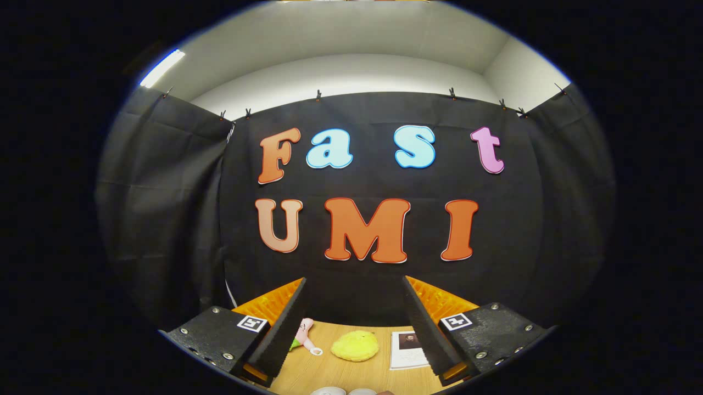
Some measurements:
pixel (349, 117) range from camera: 84.0 centimeters
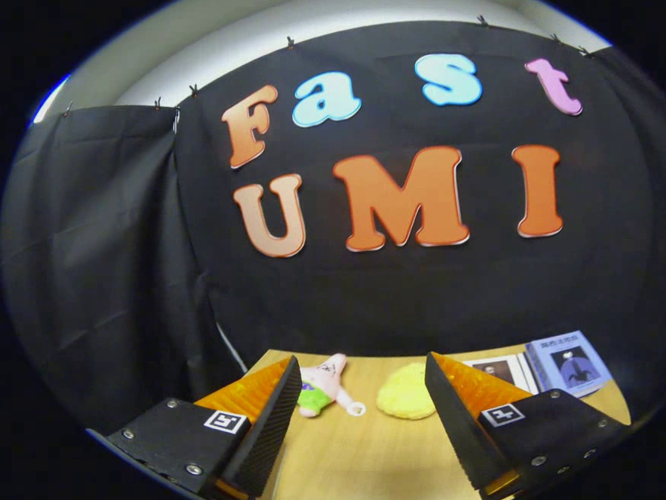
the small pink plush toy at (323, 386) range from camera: 53.1 centimeters
